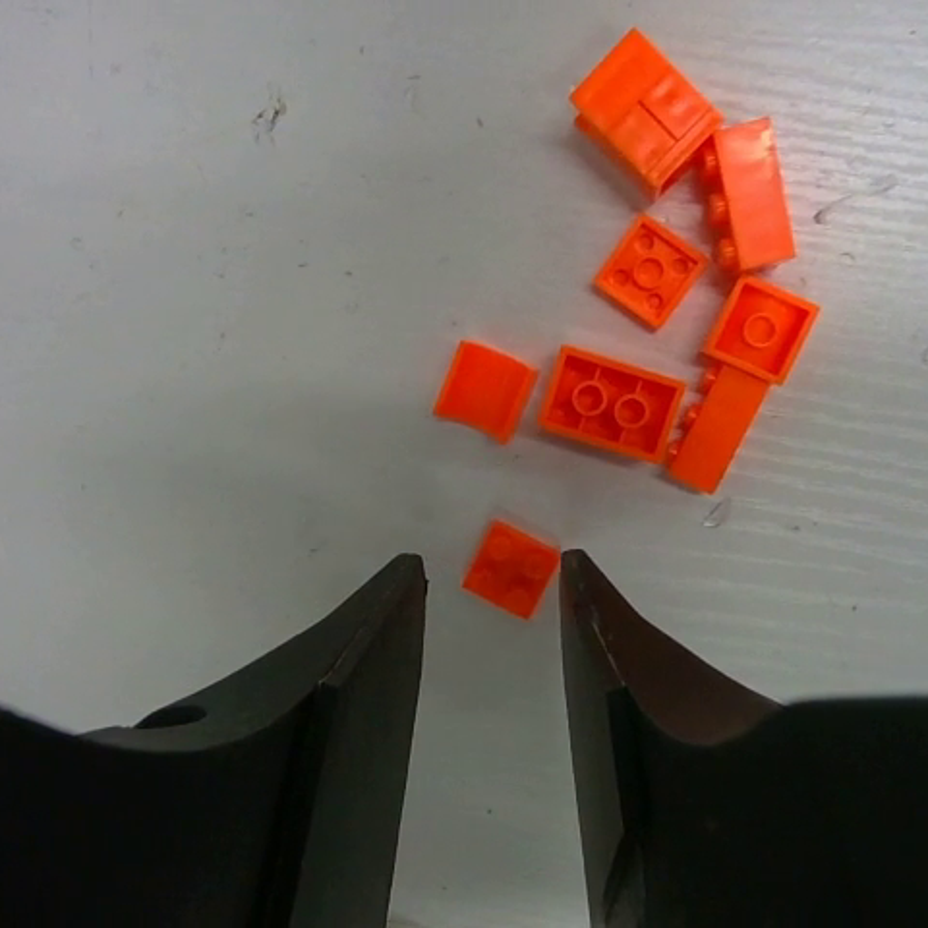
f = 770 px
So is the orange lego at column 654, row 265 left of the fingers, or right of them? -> The orange lego at column 654, row 265 lies to the gripper's right.
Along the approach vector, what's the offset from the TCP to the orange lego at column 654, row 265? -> For the fingertips to be even with the orange lego at column 654, row 265, the arm must advance 1.7 inches.
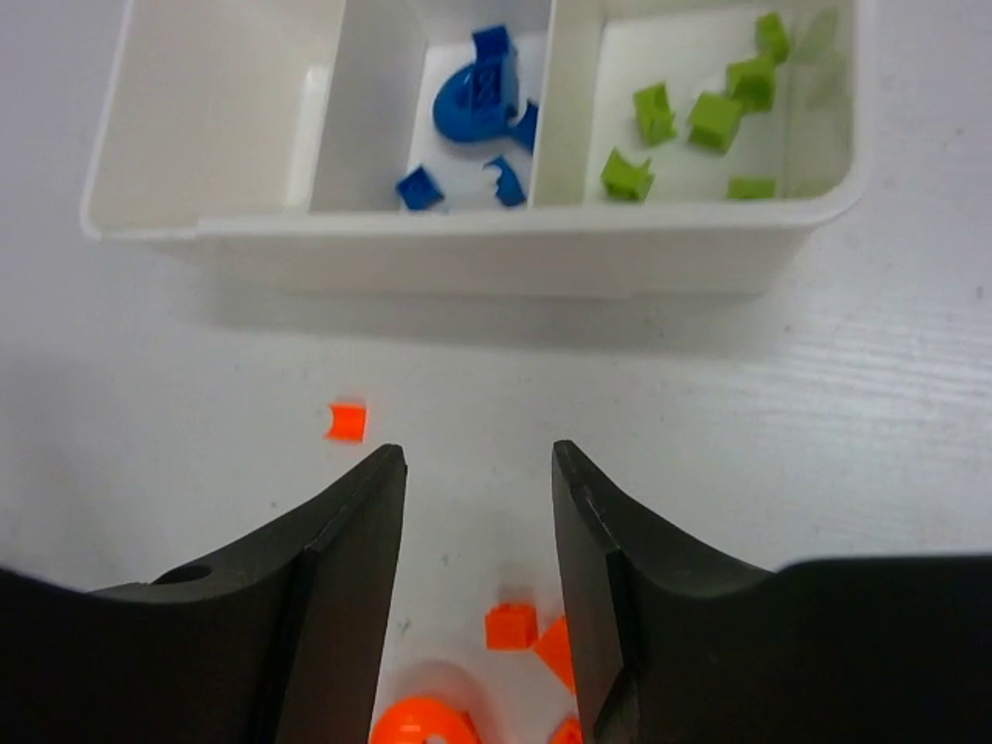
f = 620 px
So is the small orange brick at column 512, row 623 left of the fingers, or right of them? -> The small orange brick at column 512, row 623 lies to the gripper's right.
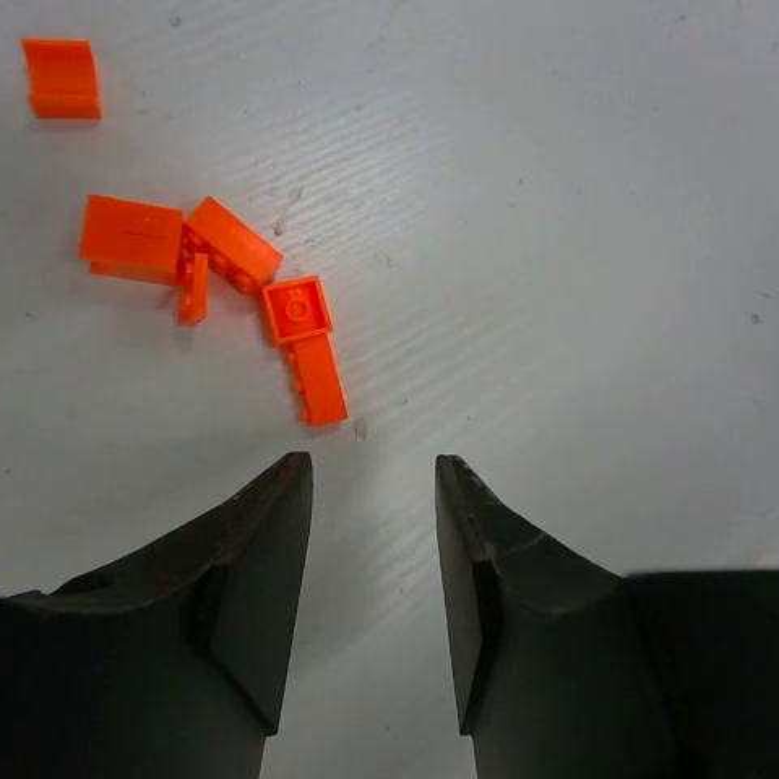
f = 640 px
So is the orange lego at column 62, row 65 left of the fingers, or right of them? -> The orange lego at column 62, row 65 lies to the gripper's left.
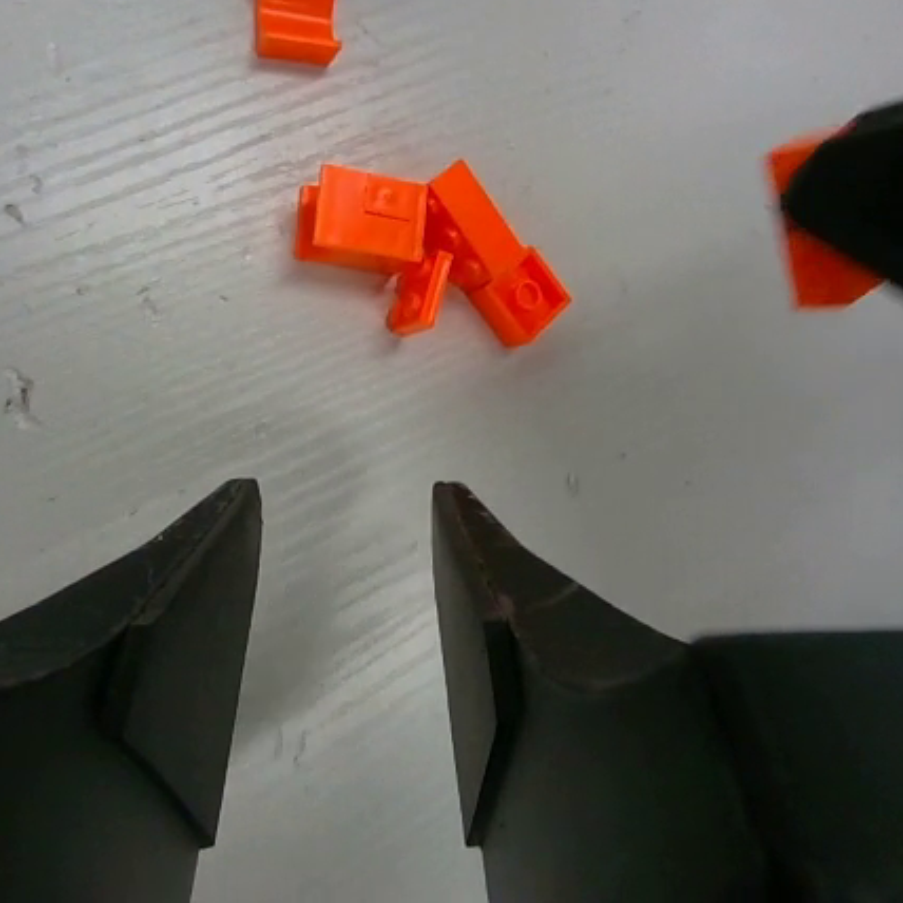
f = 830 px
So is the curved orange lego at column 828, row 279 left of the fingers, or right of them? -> The curved orange lego at column 828, row 279 lies to the gripper's right.
